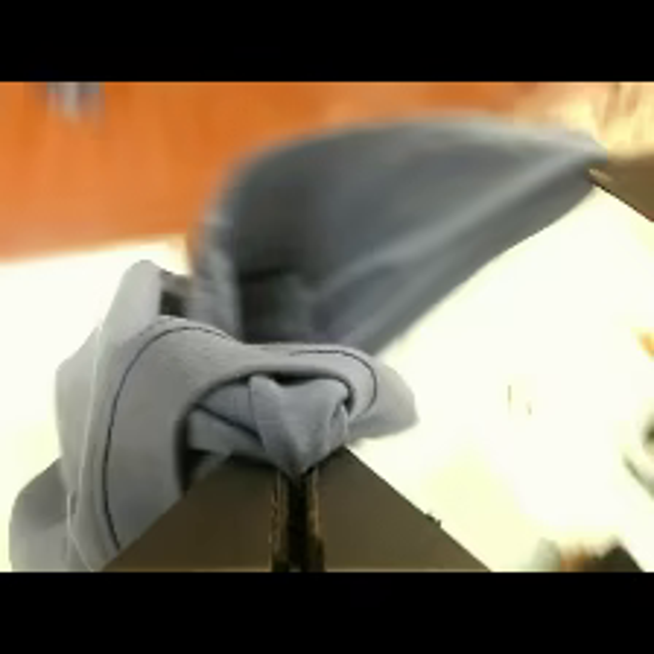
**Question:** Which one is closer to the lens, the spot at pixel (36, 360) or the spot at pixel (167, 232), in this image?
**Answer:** the spot at pixel (36, 360)

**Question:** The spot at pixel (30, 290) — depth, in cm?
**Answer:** That's 77.7cm.

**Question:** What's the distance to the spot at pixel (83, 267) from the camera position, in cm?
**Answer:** The spot at pixel (83, 267) sits about 84.2cm away.

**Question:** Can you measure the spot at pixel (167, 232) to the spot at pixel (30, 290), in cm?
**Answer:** I'd say 23.9cm.

